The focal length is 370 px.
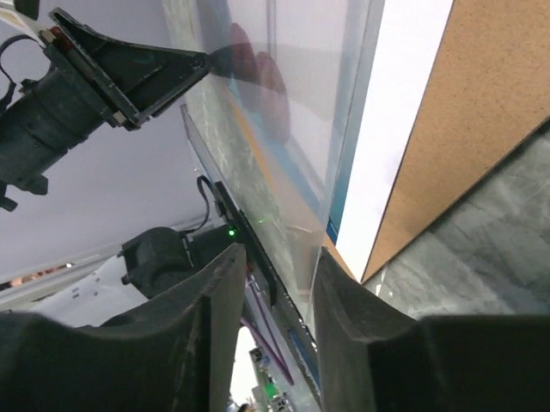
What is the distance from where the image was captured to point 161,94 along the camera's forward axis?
12.56 inches

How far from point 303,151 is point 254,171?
146 millimetres

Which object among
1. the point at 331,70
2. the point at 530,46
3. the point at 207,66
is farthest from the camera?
the point at 207,66

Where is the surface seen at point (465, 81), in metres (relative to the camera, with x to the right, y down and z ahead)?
(0.052, -0.034, 0.098)

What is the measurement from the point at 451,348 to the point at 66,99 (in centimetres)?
33.4

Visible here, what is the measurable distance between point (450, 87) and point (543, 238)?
0.159ft

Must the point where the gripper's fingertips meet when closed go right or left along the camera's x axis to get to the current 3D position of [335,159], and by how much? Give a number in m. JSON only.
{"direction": "right", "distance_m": 0.029}

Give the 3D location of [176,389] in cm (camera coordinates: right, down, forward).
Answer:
(-1.8, 3.4, 6.9)

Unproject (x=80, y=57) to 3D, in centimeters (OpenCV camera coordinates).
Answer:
(-14.5, -11.1, 28.2)

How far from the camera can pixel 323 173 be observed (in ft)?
0.664

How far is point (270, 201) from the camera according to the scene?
345 millimetres

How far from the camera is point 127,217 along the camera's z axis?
797mm

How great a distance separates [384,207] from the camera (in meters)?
0.156

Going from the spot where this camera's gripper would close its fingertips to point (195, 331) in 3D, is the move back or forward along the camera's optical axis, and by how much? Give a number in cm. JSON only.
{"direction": "back", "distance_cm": 6.9}

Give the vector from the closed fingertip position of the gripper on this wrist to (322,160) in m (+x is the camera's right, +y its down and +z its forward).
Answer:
(0.024, -0.042, 0.048)

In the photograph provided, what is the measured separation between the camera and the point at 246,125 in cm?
31.6

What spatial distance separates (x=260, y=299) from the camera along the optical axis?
22.48 inches

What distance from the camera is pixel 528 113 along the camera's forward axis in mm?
85

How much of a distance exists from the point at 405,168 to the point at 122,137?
0.637 m

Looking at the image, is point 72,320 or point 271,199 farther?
point 72,320

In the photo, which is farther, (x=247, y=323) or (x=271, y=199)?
(x=247, y=323)

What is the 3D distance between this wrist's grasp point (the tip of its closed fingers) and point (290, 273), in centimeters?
22.5

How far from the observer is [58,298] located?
0.461m

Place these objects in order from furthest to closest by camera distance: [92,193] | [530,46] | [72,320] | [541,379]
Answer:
[92,193] → [72,320] → [530,46] → [541,379]

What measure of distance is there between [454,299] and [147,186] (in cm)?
70.9

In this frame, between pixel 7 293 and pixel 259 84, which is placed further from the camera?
pixel 7 293

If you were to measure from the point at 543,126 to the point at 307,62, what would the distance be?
0.115m
